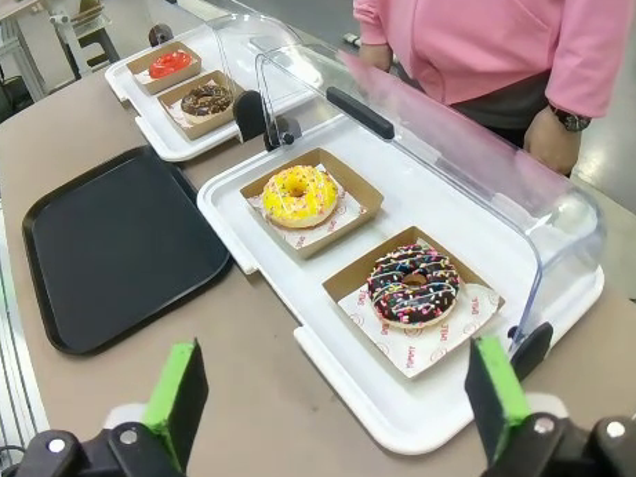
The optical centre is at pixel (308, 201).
How is the yellow donut positioned relative to the camera? Give its x, y, z in centimeters, where the axes are x right, y down, z forward.
(-1.2, -0.3, 62.3)
